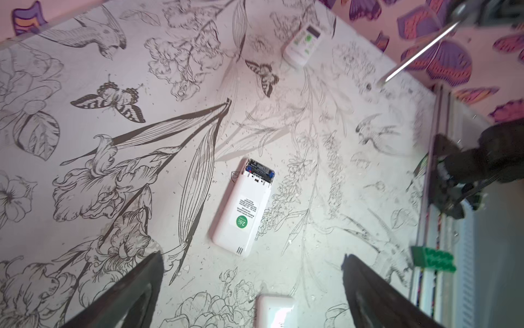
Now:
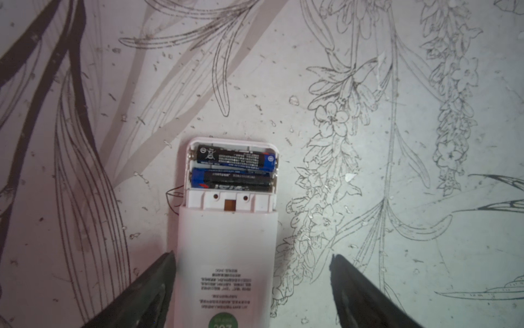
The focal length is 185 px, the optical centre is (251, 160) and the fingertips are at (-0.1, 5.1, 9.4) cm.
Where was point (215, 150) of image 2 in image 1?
[256, 162]
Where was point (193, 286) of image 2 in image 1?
[236, 201]
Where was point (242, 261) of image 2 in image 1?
[255, 199]
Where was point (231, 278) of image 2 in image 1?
[250, 204]
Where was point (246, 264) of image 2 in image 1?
[257, 201]
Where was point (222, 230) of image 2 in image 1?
[252, 186]
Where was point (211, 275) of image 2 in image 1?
[244, 200]
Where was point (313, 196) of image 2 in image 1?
[282, 196]
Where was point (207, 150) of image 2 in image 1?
[254, 161]
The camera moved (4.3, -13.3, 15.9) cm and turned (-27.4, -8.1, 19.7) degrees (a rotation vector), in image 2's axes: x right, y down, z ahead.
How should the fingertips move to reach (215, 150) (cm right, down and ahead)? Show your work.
Match in image 1: (256, 162)
Lens distortion: small
With the camera's turn undone = (256, 162) rotated by (27.4, 8.1, -19.7) degrees = (268, 61)
Shift in y = 61 - 150 = -89 px
Pixels from centre = 61 - 160 = -99 px
Depth = (focal length * move down - pixels from centre * move ahead) / shift = (185 * (-13.3) - (-99) * 15.9) / (-89) = (-2460.5 - (-1574.1)) / (-89) = -886.4 / (-89) = 10.0 cm
Right of the camera = (x - centre x) * depth / focal length = (215 - 251) * 10.0 / 185 = -1.9 cm
Down from the camera = (y - centre y) * depth / focal length = (150 - 160) * 10.0 / 185 = -0.5 cm
From the fingertips = (right, down, depth) - fingertips = (-1.9, -0.5, 10.0) - (-0.1, 5.1, 9.4) = (-1.8, -5.6, 0.6) cm
Would closing now pinch that exact spot? no
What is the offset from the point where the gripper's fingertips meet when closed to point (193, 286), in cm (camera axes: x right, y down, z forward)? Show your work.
Match in image 1: (236, 201)
Lens distortion: small
With the camera's turn undone = (236, 201) rotated by (27.4, 8.1, -19.7) degrees = (262, 110)
Shift in y = 110 - 286 = -176 px
Pixels from centre = 110 - 160 = -50 px
Depth = (focal length * move down - pixels from centre * move ahead) / shift = (185 * (-13.3) - (-50) * 15.9) / (-176) = (-2460.5 - (-795)) / (-176) = -1665.5 / (-176) = 9.5 cm
Right of the camera ~ -3.0 cm
Down from the camera ~ 6.1 cm
From the fingertips = (right, down, depth) - fingertips = (-3.0, 6.1, 9.5) - (-0.1, 5.1, 9.4) = (-2.9, 1.0, 0.1) cm
Would closing now pinch that exact spot? maybe
